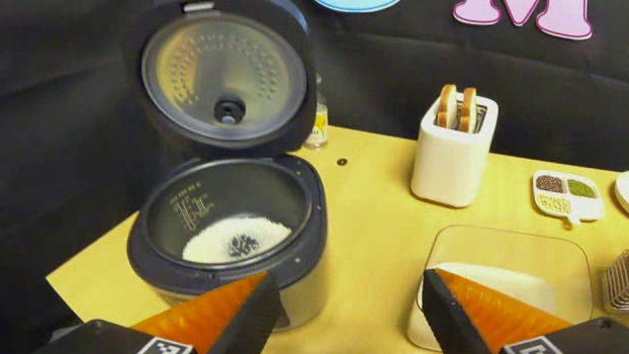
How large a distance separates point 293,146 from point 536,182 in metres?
0.52

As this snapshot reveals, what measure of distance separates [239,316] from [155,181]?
1.10m

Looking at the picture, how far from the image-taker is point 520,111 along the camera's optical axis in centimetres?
69.1

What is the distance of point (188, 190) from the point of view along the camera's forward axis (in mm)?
437

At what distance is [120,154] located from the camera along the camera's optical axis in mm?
918

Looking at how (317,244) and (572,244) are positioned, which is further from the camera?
(572,244)

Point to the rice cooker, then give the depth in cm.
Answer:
[226,239], 45.6 cm

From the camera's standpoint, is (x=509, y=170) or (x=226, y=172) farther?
(x=509, y=170)

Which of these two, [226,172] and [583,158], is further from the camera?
[583,158]

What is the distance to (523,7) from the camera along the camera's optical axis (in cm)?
53.8

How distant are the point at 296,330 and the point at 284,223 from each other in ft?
0.58

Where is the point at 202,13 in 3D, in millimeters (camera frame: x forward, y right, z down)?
(275, -120, -181)

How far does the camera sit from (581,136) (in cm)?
64.4

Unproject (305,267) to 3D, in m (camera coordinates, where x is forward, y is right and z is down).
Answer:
(0.301, -0.010, 0.100)

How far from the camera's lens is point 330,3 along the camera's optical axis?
731 mm

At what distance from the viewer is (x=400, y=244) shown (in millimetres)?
508

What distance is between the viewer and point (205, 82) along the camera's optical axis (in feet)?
1.23

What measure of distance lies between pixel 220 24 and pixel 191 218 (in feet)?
1.01
